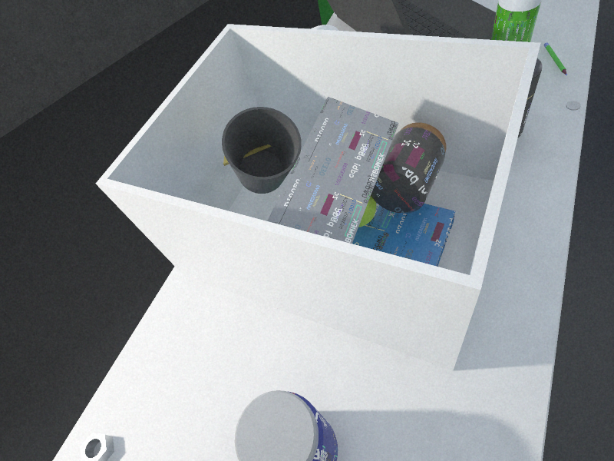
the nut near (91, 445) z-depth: 508 mm
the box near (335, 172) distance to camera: 453 mm
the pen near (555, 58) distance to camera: 720 mm
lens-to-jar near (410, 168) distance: 489 mm
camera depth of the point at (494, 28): 712 mm
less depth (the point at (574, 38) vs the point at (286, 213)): The point at (286, 213)
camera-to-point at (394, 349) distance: 504 mm
